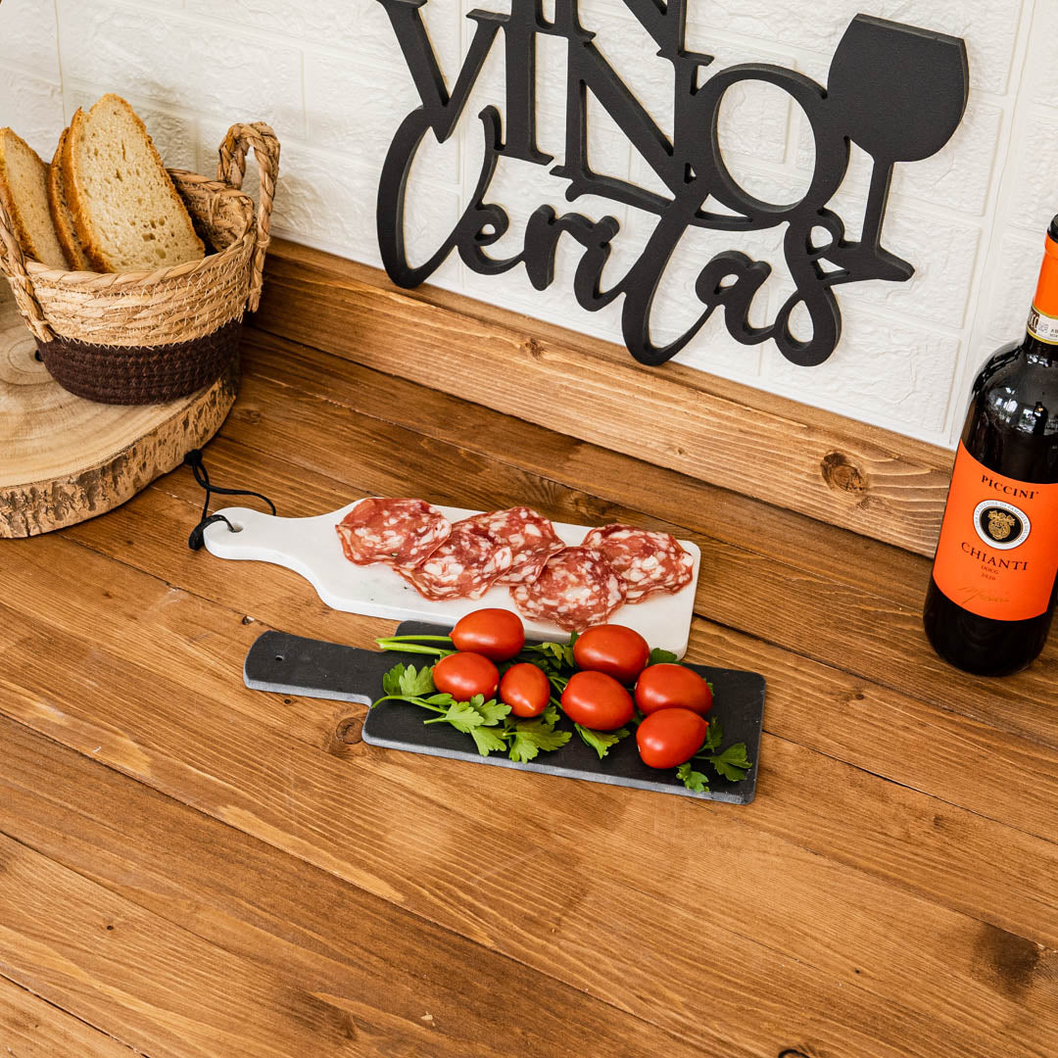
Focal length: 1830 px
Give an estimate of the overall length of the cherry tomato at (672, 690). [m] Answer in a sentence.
I'd guess 0.042 m.
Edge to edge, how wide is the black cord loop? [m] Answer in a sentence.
That'd be about 0.040 m.
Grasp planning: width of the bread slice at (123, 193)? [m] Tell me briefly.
Probably around 0.067 m.
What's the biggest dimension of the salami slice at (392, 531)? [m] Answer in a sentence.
It's 0.069 m long.
